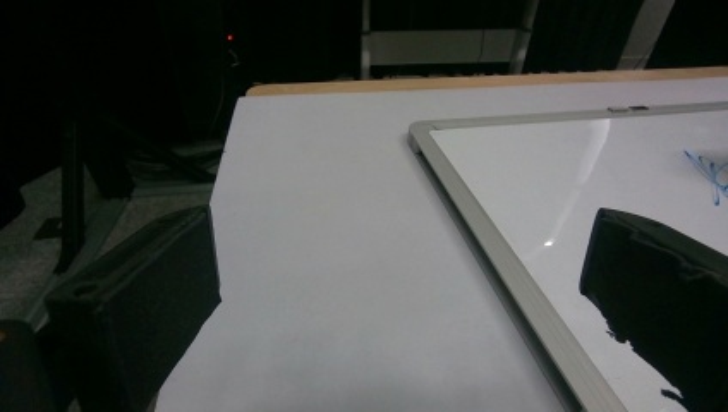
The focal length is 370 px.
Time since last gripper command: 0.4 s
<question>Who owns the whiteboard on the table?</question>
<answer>I can't tell from the photo who owns the whiteboard.</answer>
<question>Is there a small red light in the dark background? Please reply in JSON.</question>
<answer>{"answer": "yes"}</answer>
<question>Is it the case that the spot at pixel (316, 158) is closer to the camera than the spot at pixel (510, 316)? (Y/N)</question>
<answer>N</answer>
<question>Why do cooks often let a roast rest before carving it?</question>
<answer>Resting helps the meat hold on to its juices, so less runs out when it's carved.</answer>
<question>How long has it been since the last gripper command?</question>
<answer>It has been 0.4 s since the last gripper command.</answer>
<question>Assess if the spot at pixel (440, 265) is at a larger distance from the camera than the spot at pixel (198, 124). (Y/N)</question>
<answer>N</answer>
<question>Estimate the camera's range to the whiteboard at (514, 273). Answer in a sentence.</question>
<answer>The range from the camera to the whiteboard at (514, 273) is 20.0 cm.</answer>
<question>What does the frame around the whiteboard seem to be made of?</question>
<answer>The frame looks like it's made of metal, probably aluminium.</answer>
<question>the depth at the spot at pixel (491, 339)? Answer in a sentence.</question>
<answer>From the lens, the spot at pixel (491, 339) is about 18.4 cm away.</answer>
